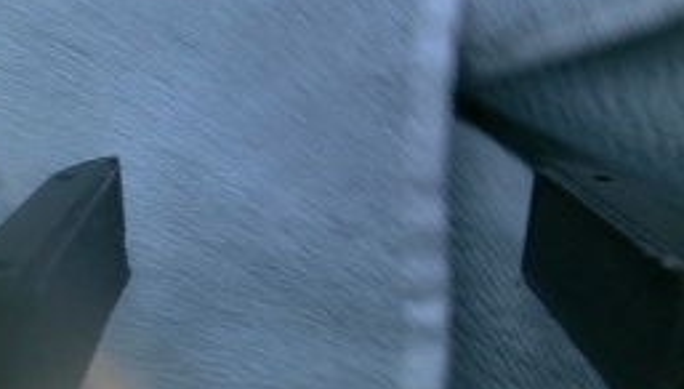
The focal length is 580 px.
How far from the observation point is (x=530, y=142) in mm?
143

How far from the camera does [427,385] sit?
112 mm

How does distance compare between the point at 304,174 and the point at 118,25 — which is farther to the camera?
the point at 118,25

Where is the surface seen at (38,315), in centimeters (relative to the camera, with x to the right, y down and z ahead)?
(-3.5, 1.4, 6.4)

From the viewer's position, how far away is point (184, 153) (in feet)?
0.489

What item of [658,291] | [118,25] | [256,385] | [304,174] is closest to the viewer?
[658,291]

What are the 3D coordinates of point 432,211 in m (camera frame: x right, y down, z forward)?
(0.018, 0.003, 0.122)

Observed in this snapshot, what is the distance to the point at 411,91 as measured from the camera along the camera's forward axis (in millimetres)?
132

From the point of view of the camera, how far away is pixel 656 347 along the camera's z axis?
7.7 centimetres

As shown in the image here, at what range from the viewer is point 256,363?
120 mm

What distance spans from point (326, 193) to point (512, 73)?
0.167 ft

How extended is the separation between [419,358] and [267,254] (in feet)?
0.127

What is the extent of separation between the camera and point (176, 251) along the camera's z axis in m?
0.130

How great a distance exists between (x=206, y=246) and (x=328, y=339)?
0.113ft

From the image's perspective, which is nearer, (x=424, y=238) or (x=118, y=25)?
(x=424, y=238)

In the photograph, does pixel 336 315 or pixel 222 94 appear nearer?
pixel 336 315

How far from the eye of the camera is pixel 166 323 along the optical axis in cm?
12.5

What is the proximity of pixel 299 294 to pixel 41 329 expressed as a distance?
65 mm

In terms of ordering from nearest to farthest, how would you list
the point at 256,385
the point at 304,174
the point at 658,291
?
1. the point at 658,291
2. the point at 256,385
3. the point at 304,174

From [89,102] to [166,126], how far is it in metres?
0.026

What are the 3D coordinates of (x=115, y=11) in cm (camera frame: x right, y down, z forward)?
(-7.0, -5.6, 16.8)

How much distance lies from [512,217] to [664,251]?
55mm

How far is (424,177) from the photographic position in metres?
0.125
